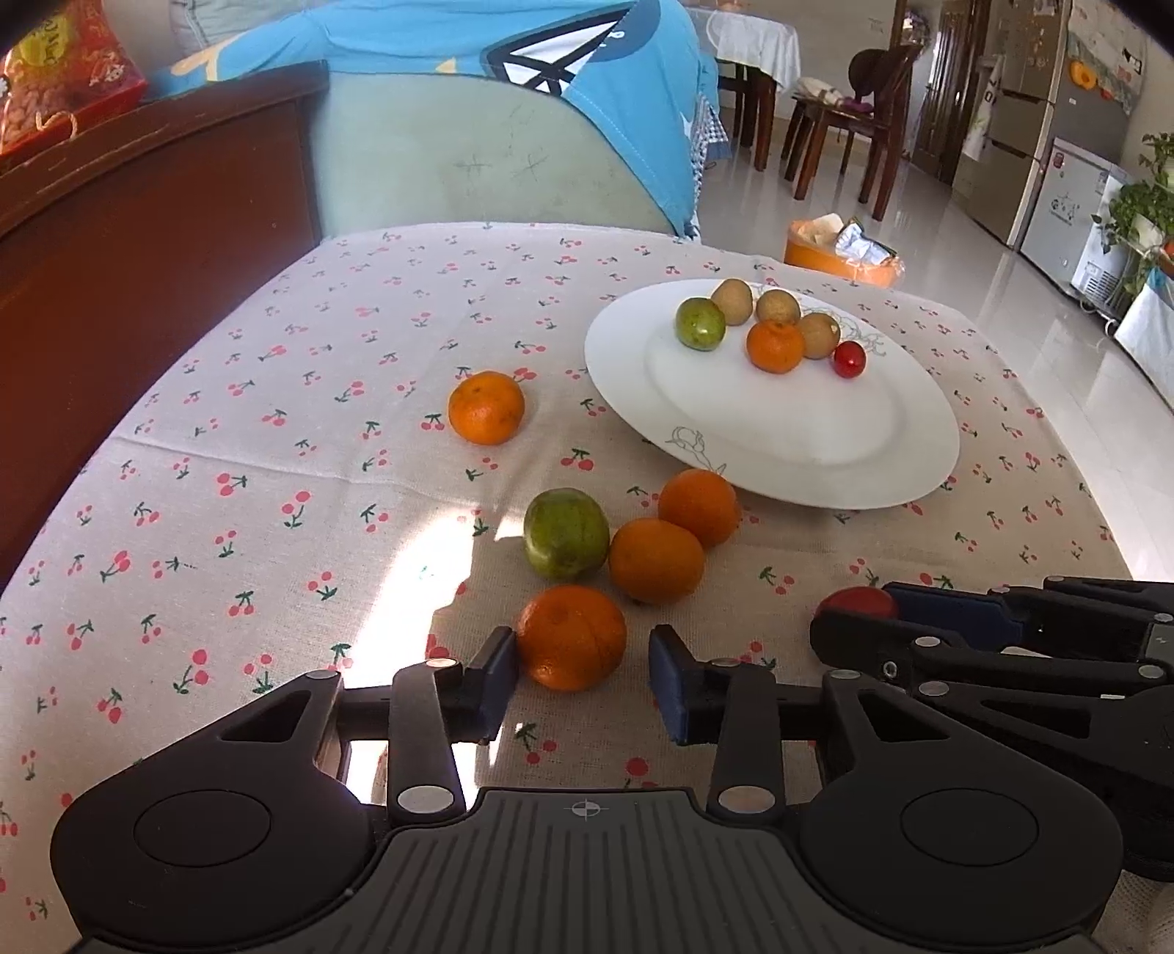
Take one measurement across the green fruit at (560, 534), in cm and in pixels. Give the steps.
Physical size: about 2.8 cm
Opposite edges: (524, 540), (609, 528)
Apparent size = sqrt((609 - 524)^2 + (540 - 528)^2) = 86 px
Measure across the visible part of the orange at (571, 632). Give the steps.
Physical size: about 3.1 cm
Opposite edges: (571, 584), (571, 691)
Apparent size = 691 - 584 = 107 px
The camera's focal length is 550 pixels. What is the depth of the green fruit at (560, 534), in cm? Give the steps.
Distance from the camera = focal length * physical size / apparent size = 550 * 2.8 / 86 = 17.9 cm
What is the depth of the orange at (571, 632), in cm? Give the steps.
Distance from the camera = focal length * physical size / apparent size = 550 * 3.1 / 107 = 15.9 cm
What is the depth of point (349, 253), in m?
0.377
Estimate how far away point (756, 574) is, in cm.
19.3
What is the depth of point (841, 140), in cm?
244.3
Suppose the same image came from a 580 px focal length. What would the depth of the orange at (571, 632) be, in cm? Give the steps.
Distance from the camera = focal length * physical size / apparent size = 580 * 3.1 / 107 = 16.8 cm
